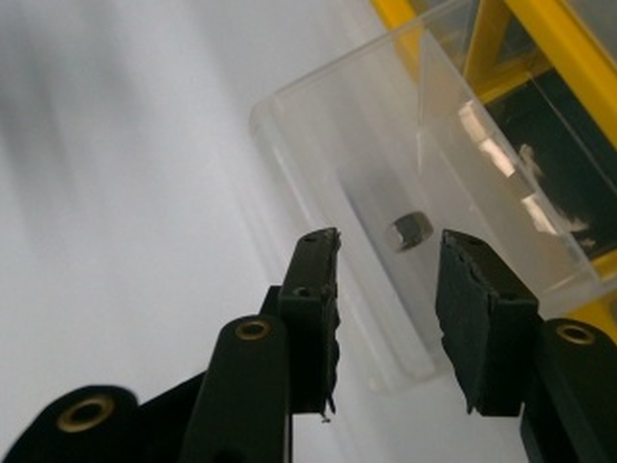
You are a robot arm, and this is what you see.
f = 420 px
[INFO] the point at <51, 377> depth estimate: 26.5 cm
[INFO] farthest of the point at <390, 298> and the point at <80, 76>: The point at <80, 76>
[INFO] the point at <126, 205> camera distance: 28.5 cm
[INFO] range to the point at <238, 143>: 28.0 cm
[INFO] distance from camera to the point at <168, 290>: 26.3 cm
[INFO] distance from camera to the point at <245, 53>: 29.7 cm
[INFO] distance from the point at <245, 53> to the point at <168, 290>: 16.9 cm
